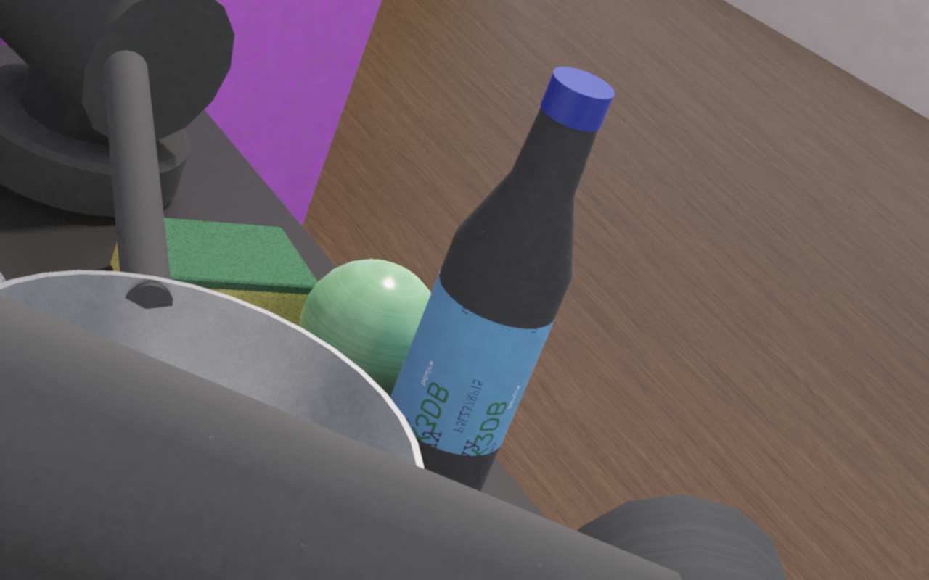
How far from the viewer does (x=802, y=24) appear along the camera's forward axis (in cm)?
428.1

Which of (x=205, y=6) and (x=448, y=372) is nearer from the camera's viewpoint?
(x=448, y=372)

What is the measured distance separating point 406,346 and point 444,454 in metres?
0.08

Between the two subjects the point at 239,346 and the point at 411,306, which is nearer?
the point at 239,346

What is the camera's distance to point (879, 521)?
8.648 ft

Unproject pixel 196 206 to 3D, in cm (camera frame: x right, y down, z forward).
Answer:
(-15.9, -4.9, 121.9)

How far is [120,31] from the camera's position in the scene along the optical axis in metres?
1.10

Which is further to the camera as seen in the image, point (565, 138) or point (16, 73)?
point (16, 73)

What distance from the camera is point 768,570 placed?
615 millimetres

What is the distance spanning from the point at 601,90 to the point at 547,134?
0.03 meters

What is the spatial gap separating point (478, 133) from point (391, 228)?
0.46 m

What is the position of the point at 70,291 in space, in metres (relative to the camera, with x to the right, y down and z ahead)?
(-0.168, 0.000, 0.876)

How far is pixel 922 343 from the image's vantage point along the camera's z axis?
3.17m

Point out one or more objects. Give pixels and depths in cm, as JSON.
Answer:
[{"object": "ball", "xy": [368, 315], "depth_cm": 104.7}]

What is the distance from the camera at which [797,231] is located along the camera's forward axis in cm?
339.3

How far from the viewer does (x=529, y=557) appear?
1.793 ft

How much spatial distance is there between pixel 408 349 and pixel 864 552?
1616 mm

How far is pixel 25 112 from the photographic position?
1169 mm
